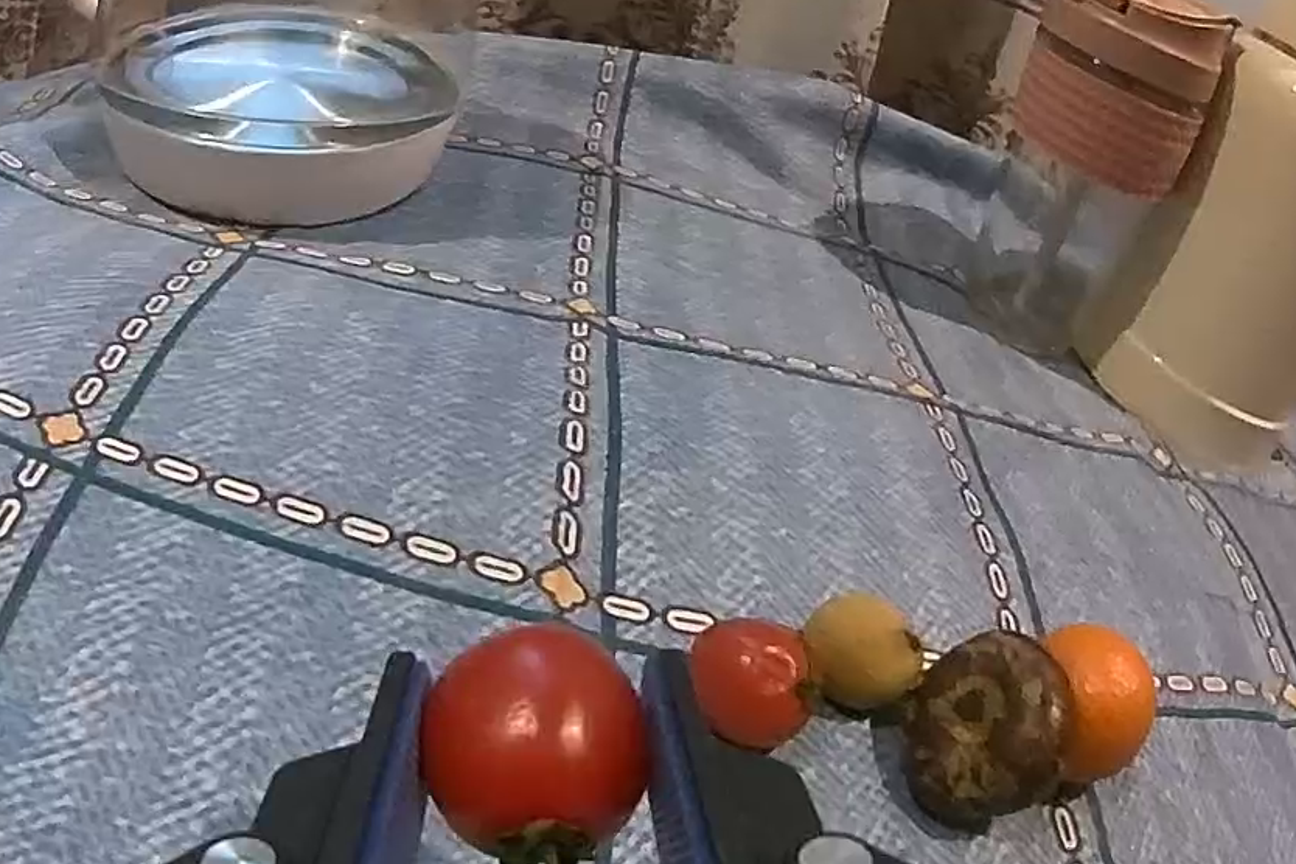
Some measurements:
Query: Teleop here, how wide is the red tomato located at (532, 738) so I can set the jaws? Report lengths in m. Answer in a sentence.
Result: The red tomato located at (532, 738) has a width of 0.028 metres.
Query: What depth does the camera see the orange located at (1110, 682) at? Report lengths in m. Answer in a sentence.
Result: The distance between the lens and the orange located at (1110, 682) is 0.186 metres.
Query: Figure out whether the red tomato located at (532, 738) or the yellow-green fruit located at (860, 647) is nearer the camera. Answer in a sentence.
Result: Between the yellow-green fruit located at (860, 647) and the red tomato located at (532, 738), the one that comes first in depth is the red tomato.
